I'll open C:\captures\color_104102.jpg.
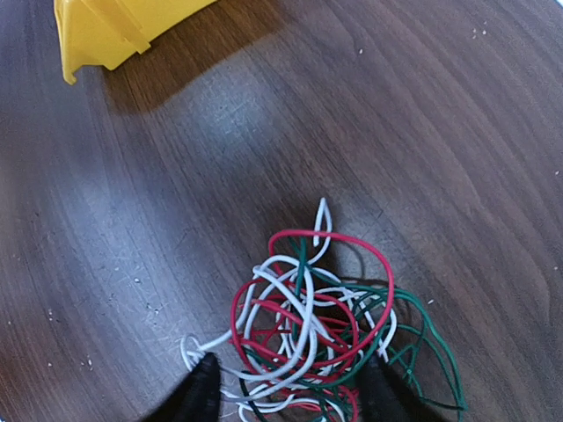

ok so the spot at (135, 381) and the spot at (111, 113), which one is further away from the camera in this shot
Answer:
The spot at (111, 113) is further.
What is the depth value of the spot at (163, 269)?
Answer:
Looks like 6.1 inches.
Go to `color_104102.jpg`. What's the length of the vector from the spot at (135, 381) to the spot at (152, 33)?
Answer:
That's roughly 9.3 inches.
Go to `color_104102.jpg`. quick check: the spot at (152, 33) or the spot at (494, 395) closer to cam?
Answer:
The spot at (494, 395), I think.
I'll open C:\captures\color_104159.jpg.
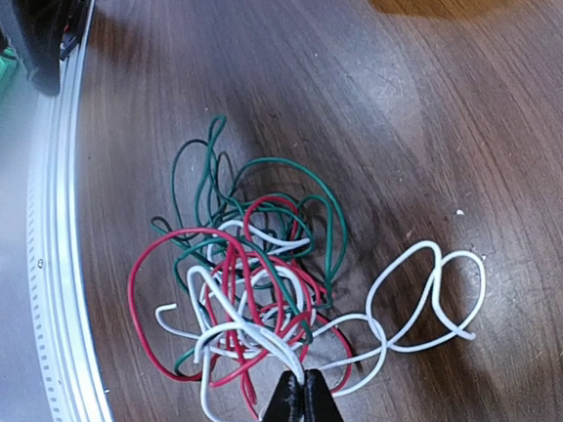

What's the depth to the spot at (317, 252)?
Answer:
I'd say 6.1 inches.
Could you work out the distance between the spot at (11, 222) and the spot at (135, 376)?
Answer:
roughly 13.2 inches
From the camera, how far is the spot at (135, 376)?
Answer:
Estimated at 7.8 inches.
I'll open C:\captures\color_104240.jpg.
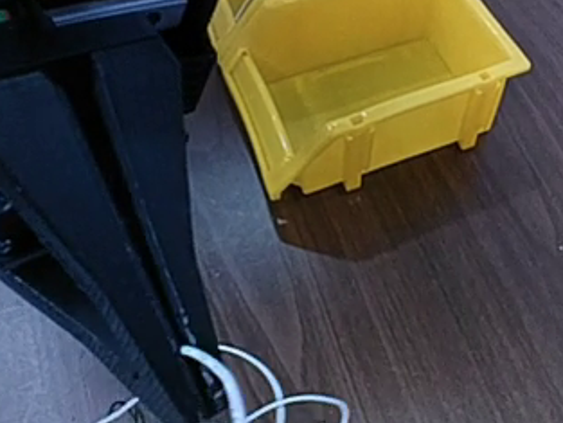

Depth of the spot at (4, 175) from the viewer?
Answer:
Around 4.3 inches.
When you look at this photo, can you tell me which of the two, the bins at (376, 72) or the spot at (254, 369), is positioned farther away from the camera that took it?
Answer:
My answer is the bins at (376, 72).
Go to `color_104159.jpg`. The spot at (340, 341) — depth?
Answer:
5.6 inches or so.
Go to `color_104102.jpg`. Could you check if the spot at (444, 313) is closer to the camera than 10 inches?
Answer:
yes
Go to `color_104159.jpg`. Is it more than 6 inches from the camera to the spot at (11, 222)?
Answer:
yes
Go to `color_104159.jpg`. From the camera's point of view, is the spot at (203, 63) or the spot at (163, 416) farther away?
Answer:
I think the spot at (203, 63).
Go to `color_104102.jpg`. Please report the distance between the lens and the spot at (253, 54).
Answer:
Roughly 6.7 inches from the viewpoint.
